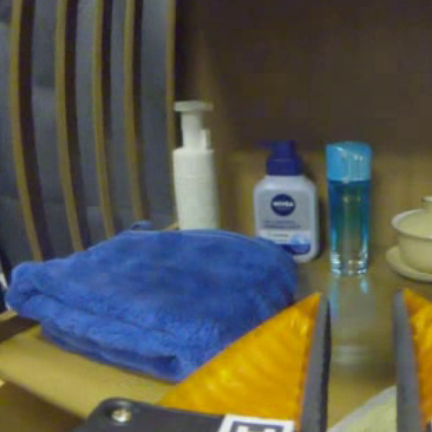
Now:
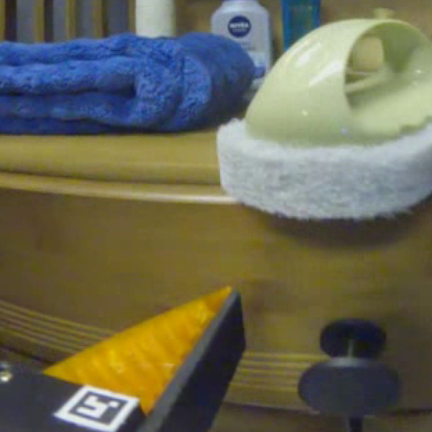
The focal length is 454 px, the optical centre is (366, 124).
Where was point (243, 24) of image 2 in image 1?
[287, 203]
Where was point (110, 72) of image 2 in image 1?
[152, 349]
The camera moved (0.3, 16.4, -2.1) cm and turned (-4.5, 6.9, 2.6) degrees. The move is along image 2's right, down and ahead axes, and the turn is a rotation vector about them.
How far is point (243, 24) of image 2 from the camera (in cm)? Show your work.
Same point in image 1: (287, 203)
Lens distortion: too large to triangulate
Depth by eye ≈ 42.6 cm
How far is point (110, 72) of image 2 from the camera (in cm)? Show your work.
Same point in image 1: (152, 349)
Lens distortion: too large to triangulate
Depth by eye ≈ 21.6 cm
